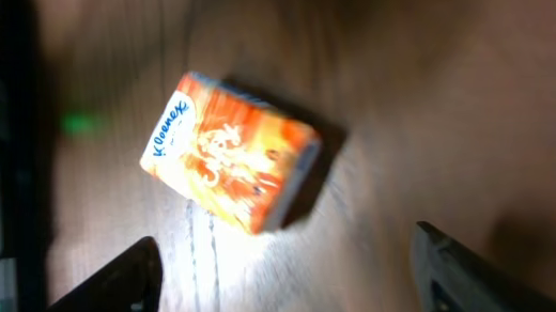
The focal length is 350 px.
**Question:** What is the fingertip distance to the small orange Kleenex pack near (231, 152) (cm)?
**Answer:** Close to 6.6 cm.

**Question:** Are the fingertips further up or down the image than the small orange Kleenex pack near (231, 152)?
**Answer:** The fingertips are further down in the image.

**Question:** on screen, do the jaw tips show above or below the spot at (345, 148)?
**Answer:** The jaw tips appear below the spot at (345, 148) in the picture.

